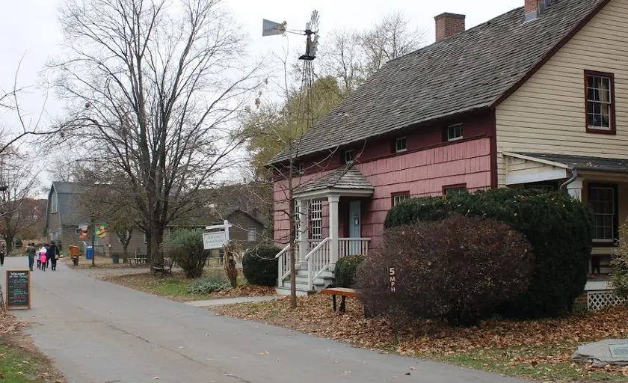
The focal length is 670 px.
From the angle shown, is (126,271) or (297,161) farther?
(126,271)

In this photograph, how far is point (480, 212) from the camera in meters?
12.9

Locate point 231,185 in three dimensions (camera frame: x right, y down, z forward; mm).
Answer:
(-3743, -288, 30312)

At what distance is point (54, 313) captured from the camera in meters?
16.4

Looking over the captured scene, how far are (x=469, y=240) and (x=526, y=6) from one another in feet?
36.1

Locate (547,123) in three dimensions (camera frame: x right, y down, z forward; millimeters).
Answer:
(5746, -1682, 16453)

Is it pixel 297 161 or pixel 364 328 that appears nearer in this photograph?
pixel 364 328

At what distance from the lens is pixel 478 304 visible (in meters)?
11.7

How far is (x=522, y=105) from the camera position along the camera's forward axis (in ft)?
52.8

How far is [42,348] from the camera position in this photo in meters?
11.2

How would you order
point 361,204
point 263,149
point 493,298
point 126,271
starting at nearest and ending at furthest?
point 493,298 < point 361,204 < point 126,271 < point 263,149

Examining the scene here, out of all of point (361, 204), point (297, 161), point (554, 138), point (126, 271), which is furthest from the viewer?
point (126, 271)

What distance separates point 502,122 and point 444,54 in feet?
22.4

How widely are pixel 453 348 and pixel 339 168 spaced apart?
37.6 feet

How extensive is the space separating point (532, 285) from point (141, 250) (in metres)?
53.1

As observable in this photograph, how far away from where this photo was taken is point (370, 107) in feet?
73.9

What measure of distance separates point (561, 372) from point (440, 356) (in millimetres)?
1906

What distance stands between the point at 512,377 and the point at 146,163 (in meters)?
22.1

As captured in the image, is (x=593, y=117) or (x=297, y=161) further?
(x=297, y=161)

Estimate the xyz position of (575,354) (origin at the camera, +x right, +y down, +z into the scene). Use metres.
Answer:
(3.70, 2.30, 9.46)

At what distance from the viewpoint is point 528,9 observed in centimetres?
1970

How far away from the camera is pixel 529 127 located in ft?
53.2

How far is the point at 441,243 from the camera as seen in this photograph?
11.6 meters
